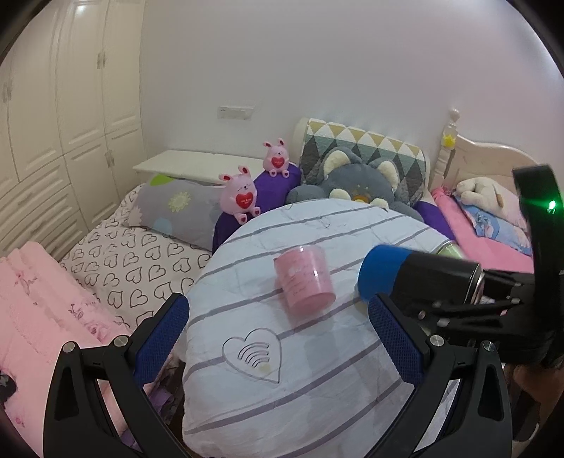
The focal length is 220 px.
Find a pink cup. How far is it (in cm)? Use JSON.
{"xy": [305, 280], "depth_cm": 23.6}
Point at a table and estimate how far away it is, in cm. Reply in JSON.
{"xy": [282, 387], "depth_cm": 17.6}
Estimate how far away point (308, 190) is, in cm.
90.1
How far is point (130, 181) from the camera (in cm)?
154.6
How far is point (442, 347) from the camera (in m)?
0.057
